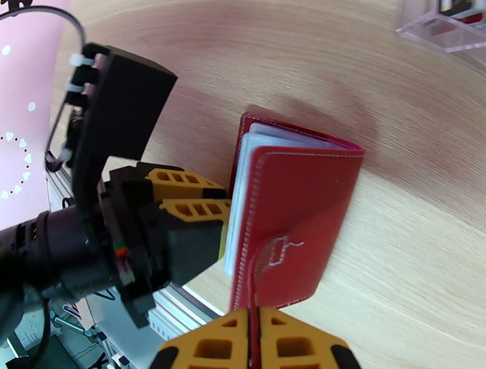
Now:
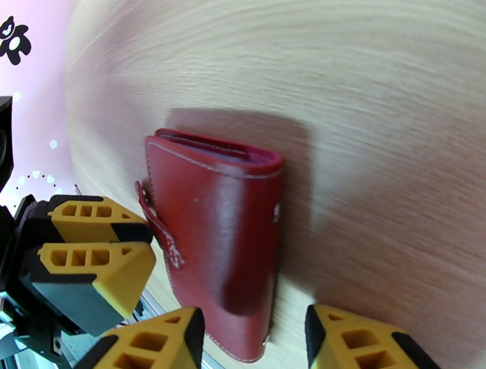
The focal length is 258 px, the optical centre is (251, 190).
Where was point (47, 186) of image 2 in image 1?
[18, 150]
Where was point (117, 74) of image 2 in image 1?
[181, 49]
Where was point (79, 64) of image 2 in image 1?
[98, 27]
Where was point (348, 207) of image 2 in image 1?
[384, 173]
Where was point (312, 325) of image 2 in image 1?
on the gripper
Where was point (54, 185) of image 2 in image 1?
[25, 150]
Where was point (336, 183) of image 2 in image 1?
[381, 160]
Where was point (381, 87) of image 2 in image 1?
[410, 121]
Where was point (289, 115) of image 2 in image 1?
[362, 123]
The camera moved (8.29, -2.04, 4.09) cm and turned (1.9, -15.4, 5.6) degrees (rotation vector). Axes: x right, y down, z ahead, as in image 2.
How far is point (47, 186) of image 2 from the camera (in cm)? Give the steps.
Same point in image 1: (18, 150)
Lens distortion: too large to triangulate
Depth ≈ 48.6 cm
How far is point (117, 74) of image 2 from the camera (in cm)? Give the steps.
Same point in image 1: (181, 49)
Lens distortion: too large to triangulate
Depth ≈ 15.8 cm
